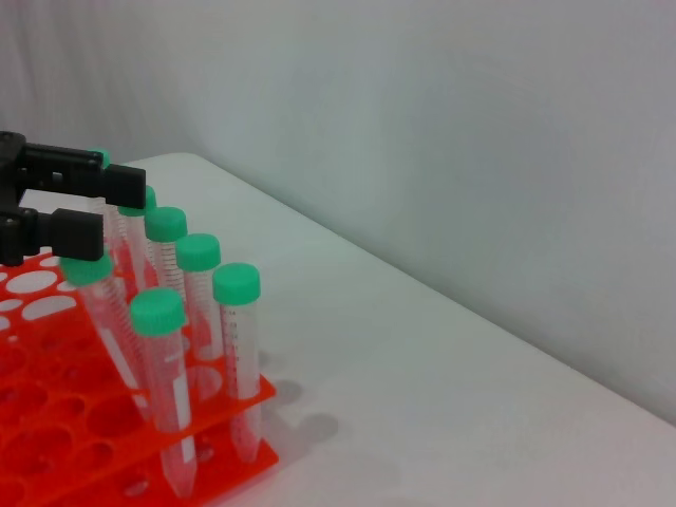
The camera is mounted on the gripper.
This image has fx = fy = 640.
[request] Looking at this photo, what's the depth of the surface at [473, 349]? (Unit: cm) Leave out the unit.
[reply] 43
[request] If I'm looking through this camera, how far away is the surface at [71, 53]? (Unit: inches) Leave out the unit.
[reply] 37
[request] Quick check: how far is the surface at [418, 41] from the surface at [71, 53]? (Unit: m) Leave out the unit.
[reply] 0.67
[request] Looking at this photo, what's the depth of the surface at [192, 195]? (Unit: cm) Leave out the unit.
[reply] 64
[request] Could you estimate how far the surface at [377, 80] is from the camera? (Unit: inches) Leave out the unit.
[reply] 19
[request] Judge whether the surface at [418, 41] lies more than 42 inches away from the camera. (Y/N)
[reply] N.
